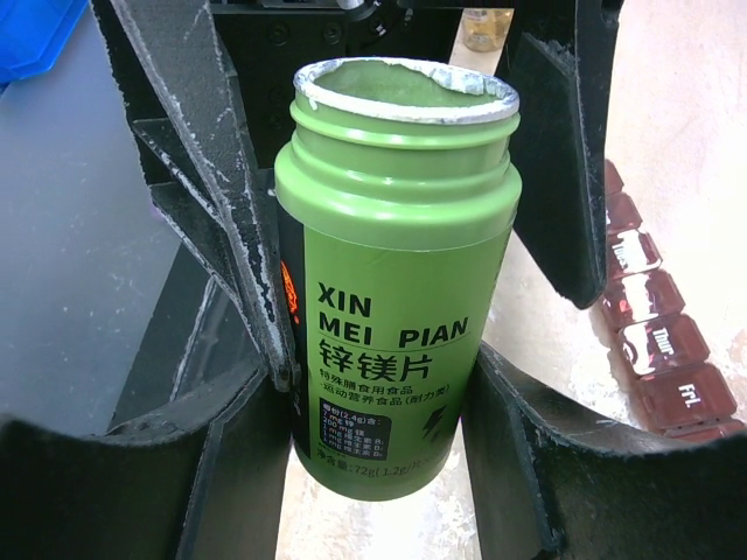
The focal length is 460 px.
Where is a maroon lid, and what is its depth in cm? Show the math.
Position in the image: (657, 344)
Opposite edges: (657, 317), (670, 367)
Apparent size = √((670 − 657)² + (367 − 317)²) = 52 px
True size ≈ 2.8 cm
Distance = focal length × true size / apparent size = 460 × 2.8 / 52 = 24.8 cm
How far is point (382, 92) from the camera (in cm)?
9.2
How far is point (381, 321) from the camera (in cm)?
8.5
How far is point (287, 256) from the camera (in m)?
0.089
